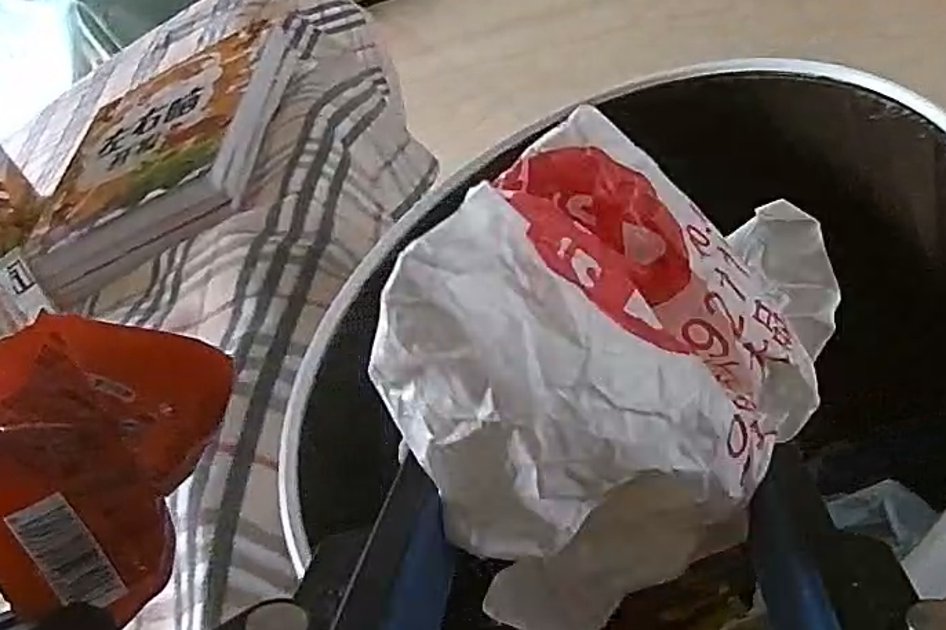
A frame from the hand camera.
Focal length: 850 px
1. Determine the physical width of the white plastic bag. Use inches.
2.2 inches.
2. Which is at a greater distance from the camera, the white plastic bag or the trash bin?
The trash bin.
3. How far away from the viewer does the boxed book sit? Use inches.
15.7 inches.
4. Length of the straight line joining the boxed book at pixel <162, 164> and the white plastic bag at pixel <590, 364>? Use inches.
14.9 inches.
